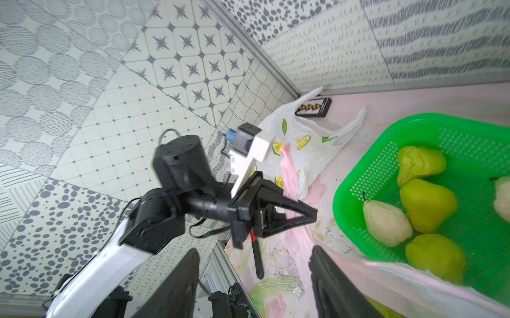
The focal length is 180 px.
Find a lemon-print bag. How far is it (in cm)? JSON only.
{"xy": [317, 142], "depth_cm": 54.8}
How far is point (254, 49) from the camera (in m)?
0.692
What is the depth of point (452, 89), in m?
0.401
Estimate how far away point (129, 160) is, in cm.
56.6
